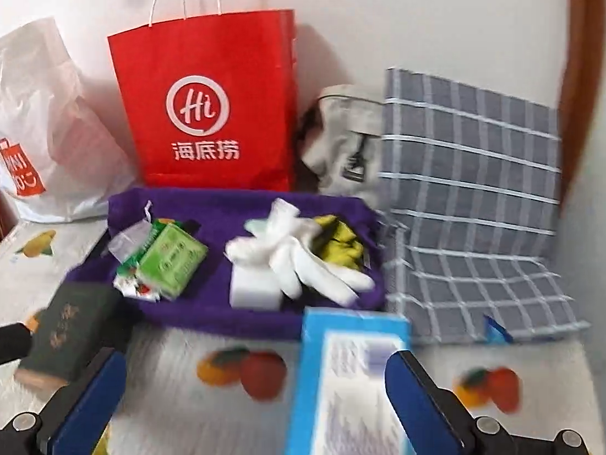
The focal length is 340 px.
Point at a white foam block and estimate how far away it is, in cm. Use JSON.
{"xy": [256, 290], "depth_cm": 32.9}
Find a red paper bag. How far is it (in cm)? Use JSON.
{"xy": [208, 86], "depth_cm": 38.0}
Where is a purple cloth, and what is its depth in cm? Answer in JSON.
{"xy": [201, 307], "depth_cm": 31.6}
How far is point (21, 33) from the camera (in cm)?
27.5
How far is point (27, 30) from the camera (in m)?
0.278
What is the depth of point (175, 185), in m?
0.497
